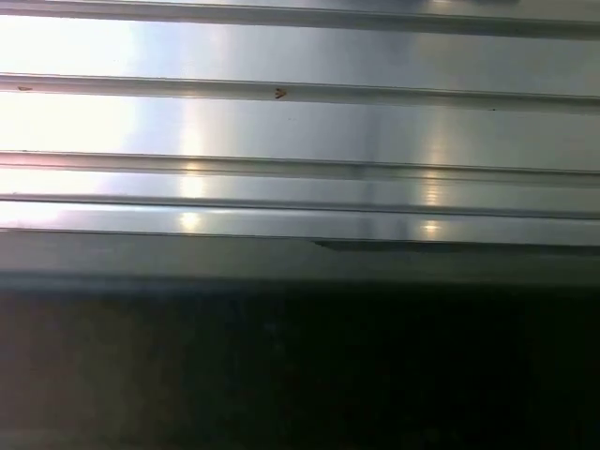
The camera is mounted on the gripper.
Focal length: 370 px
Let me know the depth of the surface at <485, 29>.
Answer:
0.194 meters
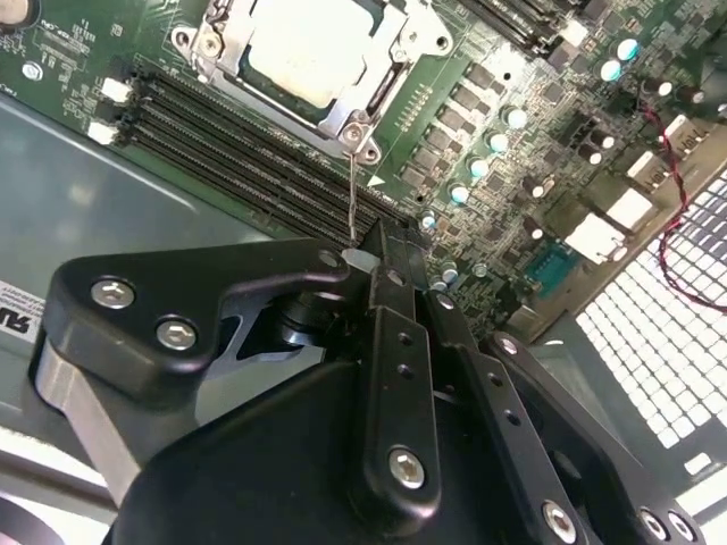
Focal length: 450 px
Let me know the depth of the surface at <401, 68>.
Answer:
0.191 meters
